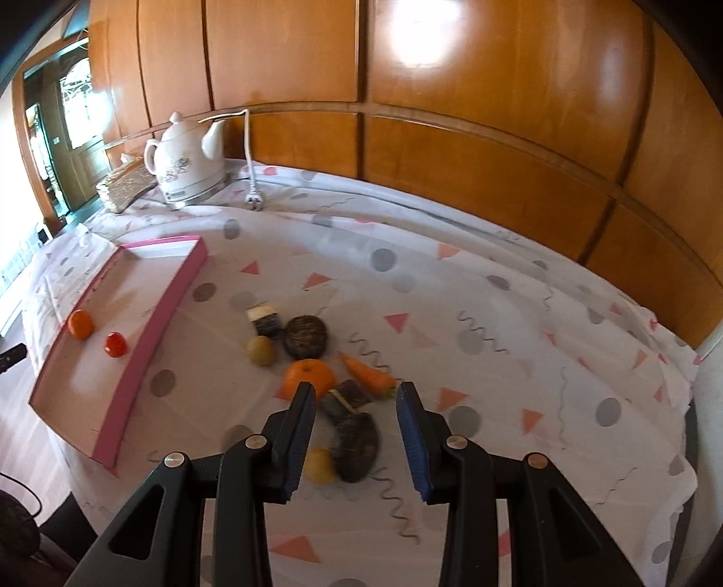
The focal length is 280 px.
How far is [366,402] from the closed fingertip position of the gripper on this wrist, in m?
0.070

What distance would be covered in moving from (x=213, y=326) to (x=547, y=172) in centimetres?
45.3

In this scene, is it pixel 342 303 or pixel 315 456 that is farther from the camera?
pixel 342 303

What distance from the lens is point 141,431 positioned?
18.3 cm

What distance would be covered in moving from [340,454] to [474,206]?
1.228ft

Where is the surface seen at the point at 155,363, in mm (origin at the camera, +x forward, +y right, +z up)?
(230, -205, -50)

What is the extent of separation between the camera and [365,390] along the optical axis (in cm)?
23.0

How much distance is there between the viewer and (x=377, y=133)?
14.13 inches

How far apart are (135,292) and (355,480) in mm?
357

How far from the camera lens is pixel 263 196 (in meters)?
0.415

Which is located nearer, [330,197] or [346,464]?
[346,464]

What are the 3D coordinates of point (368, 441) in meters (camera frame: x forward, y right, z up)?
(0.170, 0.009, -0.083)

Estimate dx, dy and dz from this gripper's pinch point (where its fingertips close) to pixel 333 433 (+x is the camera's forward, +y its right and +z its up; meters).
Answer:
(0.076, -0.018, -0.057)

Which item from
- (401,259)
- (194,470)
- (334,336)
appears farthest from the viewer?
(401,259)

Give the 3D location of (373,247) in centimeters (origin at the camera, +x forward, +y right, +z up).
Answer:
(33.0, 2.3, 8.2)

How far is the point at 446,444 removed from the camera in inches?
2.95

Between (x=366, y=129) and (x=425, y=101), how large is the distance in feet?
0.359

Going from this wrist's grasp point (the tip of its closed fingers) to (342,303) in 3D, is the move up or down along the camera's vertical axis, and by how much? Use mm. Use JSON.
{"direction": "up", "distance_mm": 49}

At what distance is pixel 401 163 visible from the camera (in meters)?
0.377

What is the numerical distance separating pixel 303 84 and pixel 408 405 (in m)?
0.488

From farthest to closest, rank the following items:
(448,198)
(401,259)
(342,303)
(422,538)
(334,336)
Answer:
(448,198) > (401,259) > (342,303) > (334,336) > (422,538)

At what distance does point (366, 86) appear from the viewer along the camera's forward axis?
309 millimetres

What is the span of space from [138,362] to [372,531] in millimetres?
255

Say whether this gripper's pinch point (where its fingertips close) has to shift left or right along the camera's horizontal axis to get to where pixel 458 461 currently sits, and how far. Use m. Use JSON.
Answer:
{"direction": "right", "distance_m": 0.029}

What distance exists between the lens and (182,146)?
1.224 ft

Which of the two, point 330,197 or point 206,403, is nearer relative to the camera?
point 206,403

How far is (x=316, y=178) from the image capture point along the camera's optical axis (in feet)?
1.429
